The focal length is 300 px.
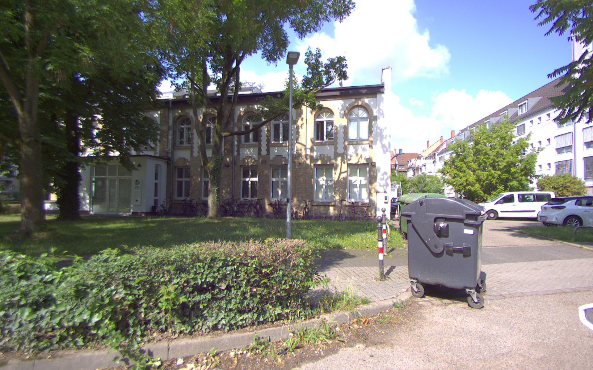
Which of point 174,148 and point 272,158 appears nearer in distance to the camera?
point 272,158

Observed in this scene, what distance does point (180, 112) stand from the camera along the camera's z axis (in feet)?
71.4

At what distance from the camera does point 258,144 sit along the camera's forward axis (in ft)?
66.9

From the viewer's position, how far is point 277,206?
17.6 metres

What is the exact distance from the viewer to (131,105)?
14.7 m

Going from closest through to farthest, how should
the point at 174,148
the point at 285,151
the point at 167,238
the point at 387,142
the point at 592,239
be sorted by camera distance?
the point at 167,238, the point at 592,239, the point at 387,142, the point at 285,151, the point at 174,148

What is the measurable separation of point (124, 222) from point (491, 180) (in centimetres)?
3014

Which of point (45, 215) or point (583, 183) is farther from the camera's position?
point (583, 183)

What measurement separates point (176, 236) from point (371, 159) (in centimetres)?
1343

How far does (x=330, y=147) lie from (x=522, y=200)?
534 inches

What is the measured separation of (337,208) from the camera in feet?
62.5

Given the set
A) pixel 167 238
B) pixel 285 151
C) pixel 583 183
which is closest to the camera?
pixel 167 238

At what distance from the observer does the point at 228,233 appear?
28.5 ft

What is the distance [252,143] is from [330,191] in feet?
20.0

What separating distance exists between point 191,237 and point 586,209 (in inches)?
621

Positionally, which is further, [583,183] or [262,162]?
[583,183]

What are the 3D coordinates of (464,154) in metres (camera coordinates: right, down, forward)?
(17.11, -3.26, 31.28)

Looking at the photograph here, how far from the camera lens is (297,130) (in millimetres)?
19767

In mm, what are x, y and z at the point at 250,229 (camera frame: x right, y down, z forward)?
(-1490, 1267, 9394)

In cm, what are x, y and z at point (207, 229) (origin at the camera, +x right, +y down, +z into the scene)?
(-286, 126, 949)

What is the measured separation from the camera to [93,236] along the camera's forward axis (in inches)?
320

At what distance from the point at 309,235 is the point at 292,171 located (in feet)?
39.2

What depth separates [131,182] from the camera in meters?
22.5
